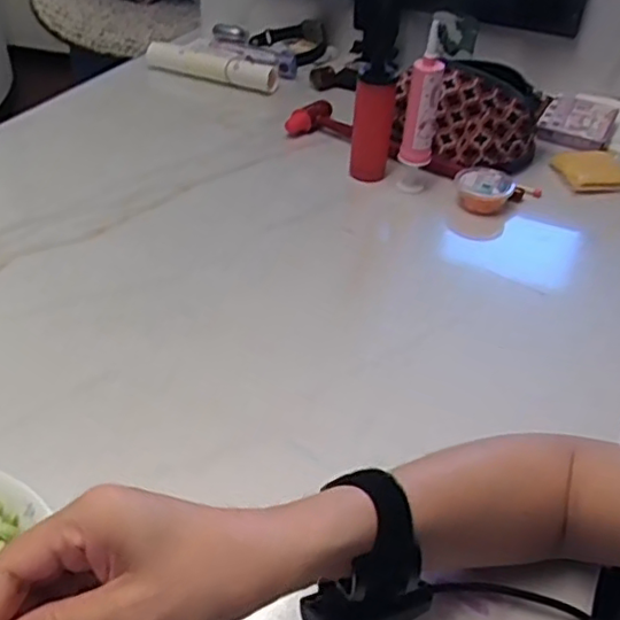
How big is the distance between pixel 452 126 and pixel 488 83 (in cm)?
6.8

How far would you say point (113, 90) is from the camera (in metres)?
1.05

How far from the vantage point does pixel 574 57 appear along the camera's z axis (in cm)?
102.8

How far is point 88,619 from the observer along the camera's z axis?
278 millimetres

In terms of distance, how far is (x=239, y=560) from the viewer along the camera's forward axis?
0.960ft

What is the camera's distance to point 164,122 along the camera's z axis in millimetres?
1037

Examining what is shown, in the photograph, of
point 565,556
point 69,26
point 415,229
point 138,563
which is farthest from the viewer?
point 69,26

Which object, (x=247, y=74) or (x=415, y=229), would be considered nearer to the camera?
(x=415, y=229)

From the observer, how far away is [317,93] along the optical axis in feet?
3.47

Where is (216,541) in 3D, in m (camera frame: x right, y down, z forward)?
(-0.039, 0.097, 0.294)

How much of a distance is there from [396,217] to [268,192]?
147 millimetres

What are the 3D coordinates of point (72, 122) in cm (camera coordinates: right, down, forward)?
(-33.4, -26.5, 97.9)

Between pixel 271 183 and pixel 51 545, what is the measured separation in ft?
1.91

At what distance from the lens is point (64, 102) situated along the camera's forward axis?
982mm

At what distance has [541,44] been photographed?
1046 mm

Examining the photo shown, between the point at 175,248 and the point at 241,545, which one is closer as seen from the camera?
the point at 241,545

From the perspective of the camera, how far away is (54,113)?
96.0cm

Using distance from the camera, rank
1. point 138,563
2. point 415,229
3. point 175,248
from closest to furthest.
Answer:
point 138,563
point 175,248
point 415,229

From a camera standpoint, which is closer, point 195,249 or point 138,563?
point 138,563

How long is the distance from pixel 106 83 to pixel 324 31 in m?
0.39

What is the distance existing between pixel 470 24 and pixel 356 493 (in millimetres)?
834

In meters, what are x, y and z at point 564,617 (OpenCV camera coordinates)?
(0.152, 0.184, 0.426)

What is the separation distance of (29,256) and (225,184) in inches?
9.20
